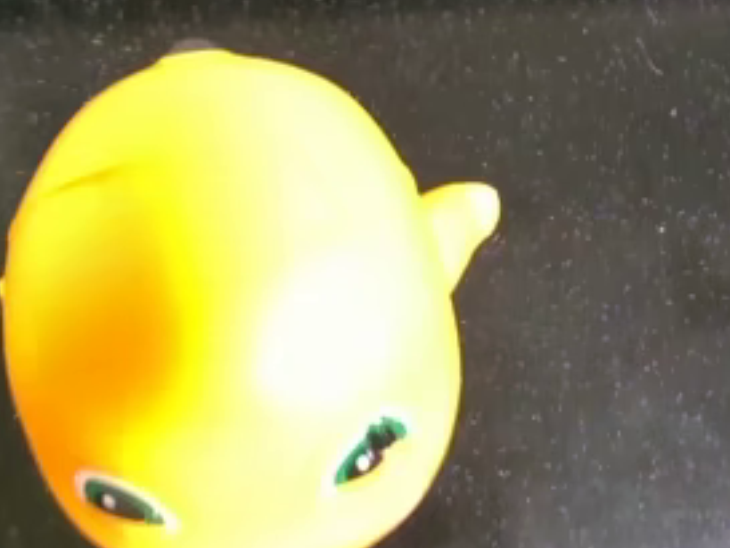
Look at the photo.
The direct distance between point (356, 257) and the yellow rubber toy at (239, 370) works out to 18 mm.
Along the camera's viewing axis, the yellow rubber toy at (239, 370) is 88 mm out.
Between point (223, 201) and point (538, 487), the one closer to the camera is point (223, 201).
Relative to the camera, point (389, 487) sits at a depth of 105 mm.
Relative to the camera, point (118, 482) sits at a depth of 92 mm.
Point (450, 137) appears at a camera distance of 251 mm.
Along the optical axis, point (324, 25) is offset behind point (356, 257) by 168 mm.
